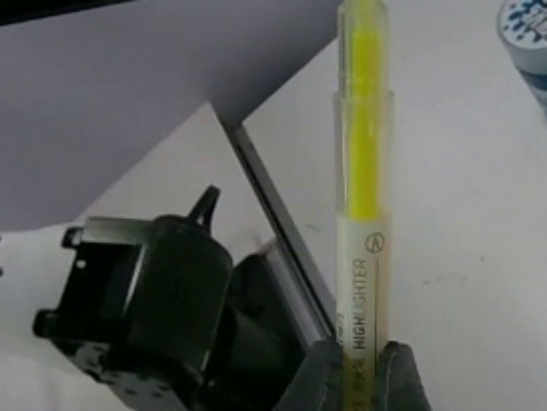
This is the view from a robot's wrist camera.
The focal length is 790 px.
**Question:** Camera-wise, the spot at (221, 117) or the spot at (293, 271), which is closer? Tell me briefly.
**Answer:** The spot at (293, 271), by the look of it.

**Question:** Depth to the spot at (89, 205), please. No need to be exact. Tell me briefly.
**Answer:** Roughly 0.72 metres.

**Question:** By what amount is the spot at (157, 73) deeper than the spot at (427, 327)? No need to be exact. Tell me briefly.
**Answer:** Close to 0.24 metres.

